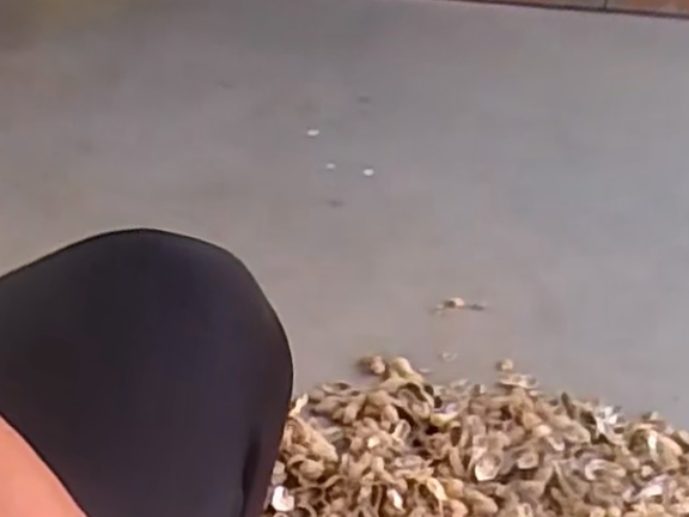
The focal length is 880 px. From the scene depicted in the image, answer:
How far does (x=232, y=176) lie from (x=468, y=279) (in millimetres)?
372

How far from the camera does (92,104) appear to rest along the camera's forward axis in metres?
1.344

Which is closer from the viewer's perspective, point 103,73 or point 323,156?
point 323,156

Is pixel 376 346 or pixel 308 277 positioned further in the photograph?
pixel 308 277

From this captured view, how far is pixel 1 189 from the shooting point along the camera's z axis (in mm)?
1197

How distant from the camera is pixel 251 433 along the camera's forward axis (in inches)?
13.95

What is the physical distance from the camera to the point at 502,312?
98.8cm

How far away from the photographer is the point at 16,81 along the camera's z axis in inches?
56.41

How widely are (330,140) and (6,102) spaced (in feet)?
1.772

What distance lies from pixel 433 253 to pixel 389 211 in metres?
0.110

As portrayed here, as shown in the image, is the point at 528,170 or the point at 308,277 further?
the point at 528,170

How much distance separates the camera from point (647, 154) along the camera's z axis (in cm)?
129.3

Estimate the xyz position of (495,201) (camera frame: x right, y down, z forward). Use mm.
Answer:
(197, -75, 1185)

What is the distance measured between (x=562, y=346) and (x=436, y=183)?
36.1cm

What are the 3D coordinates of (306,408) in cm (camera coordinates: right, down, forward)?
(-3.8, 14.6, 86.0)

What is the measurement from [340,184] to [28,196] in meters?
0.432

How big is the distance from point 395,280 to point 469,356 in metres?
0.155

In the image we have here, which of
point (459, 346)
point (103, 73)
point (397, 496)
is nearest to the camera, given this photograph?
point (397, 496)

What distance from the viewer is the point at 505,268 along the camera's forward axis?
1.067 meters

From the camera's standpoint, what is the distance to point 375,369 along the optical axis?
2.954 feet

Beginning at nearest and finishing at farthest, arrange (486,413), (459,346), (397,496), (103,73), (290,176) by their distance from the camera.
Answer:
(397,496) → (486,413) → (459,346) → (290,176) → (103,73)

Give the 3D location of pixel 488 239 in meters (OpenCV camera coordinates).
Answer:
(0.177, -0.023, 1.118)

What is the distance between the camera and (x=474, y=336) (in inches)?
37.66
